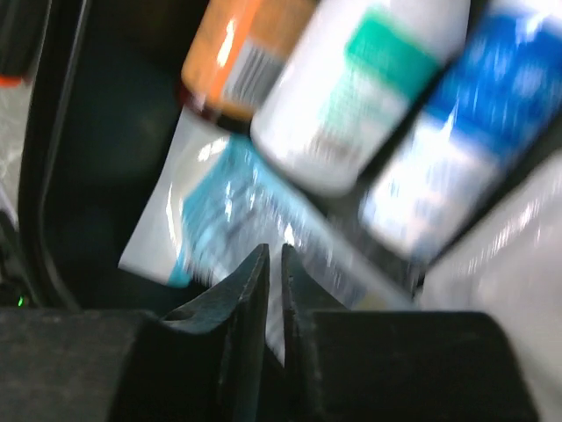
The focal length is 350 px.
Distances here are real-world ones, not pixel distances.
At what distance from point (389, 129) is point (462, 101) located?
2.3 centimetres

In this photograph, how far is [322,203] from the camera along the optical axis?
5.88 inches

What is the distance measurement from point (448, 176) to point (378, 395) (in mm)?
87

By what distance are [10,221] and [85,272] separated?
0.241m

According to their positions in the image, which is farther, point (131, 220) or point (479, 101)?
point (131, 220)

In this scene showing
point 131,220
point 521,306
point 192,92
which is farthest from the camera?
point 131,220

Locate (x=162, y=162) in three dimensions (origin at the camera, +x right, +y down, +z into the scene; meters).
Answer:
(-0.068, -0.026, 0.187)

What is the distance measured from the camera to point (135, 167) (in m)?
0.176

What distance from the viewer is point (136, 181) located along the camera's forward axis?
18.3 centimetres

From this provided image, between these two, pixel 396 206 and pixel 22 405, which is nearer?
pixel 22 405

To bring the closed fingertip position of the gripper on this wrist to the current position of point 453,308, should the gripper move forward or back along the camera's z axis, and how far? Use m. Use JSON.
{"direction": "back", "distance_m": 0.024}

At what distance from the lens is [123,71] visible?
5.33 inches

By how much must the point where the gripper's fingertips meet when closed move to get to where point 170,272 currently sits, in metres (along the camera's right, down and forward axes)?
(-0.060, 0.016, 0.042)

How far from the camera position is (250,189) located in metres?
0.167

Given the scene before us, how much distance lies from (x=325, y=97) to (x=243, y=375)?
79 millimetres

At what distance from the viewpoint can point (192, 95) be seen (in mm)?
135

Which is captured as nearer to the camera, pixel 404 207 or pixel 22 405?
pixel 22 405

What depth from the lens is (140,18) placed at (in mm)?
125

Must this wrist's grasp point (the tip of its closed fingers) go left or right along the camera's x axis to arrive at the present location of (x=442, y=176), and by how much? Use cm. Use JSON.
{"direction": "right", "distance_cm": 5.1}

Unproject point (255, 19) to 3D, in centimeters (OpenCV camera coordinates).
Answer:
(-1.1, -6.4, 11.7)

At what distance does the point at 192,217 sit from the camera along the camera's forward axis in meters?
0.172

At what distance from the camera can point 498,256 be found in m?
0.114

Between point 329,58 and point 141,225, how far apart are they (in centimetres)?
13.7

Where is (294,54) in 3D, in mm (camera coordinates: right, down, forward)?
(2, -51, 113)

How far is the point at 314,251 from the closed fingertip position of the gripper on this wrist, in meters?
0.017

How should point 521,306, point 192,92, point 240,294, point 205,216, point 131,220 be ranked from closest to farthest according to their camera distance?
1. point 240,294
2. point 521,306
3. point 192,92
4. point 205,216
5. point 131,220

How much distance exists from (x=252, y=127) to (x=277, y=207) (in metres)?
0.044
